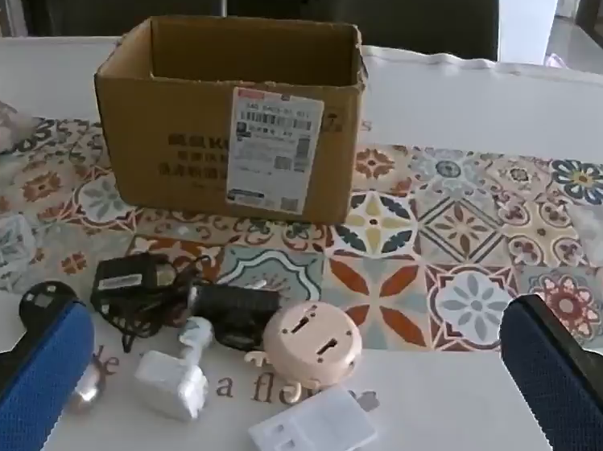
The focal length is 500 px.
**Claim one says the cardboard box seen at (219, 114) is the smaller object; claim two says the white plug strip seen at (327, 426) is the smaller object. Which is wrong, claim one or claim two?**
claim one

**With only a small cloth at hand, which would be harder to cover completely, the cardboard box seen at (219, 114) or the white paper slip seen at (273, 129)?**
the cardboard box

